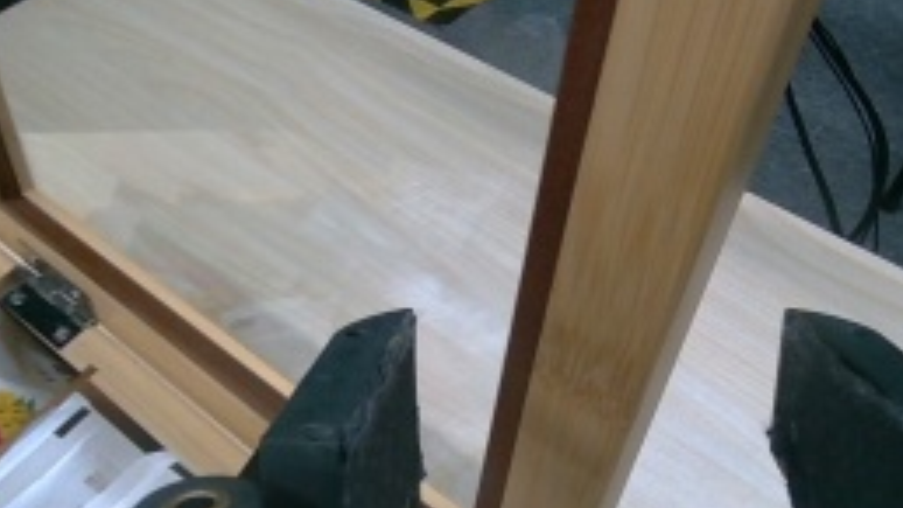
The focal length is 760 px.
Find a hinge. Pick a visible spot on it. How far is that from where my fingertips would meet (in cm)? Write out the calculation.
Where the fingertips would meet: at (590, 358), depth: about 11.2 cm
Hinge: at (43, 303), depth: about 23.4 cm
Forward = object depth - fingertip depth = 23.4 - 11.2 = 12.2 cm
Right of the fingertips: about -15.9 cm
Down from the fingertips: about -1.0 cm
Distance = sqrt(forward^2 + right^2 + down^2) = sqrt(12.2^2 + (-15.9)^2 + (-1.0)^2) = 20.1 cm
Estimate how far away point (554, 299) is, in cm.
11.1
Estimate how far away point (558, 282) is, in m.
0.109
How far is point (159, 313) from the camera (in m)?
0.208
